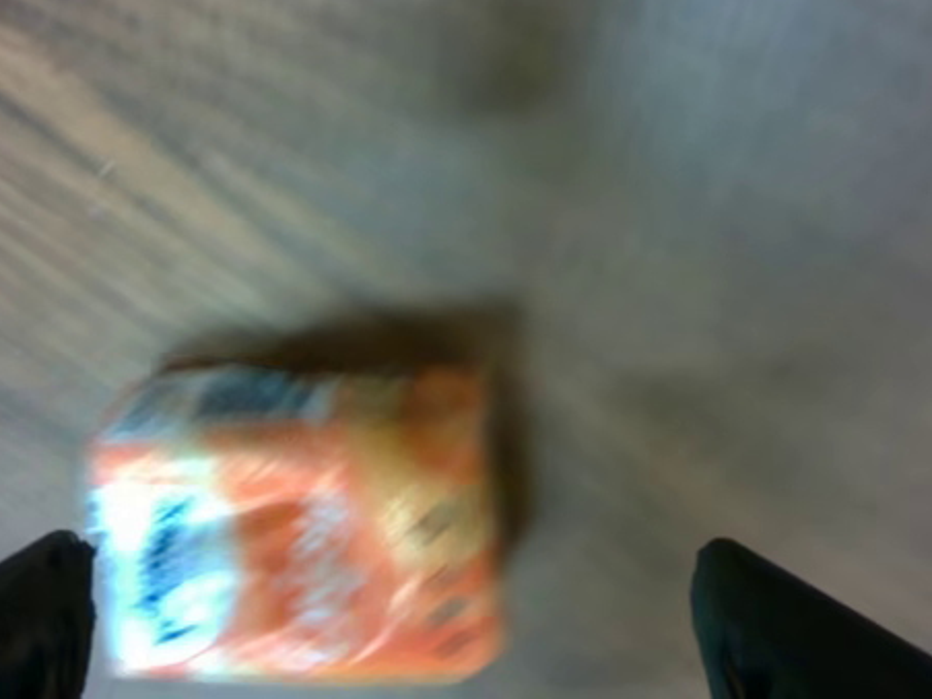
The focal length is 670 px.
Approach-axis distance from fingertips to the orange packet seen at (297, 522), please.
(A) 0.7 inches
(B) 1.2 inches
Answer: A
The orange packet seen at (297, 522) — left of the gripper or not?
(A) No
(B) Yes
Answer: B
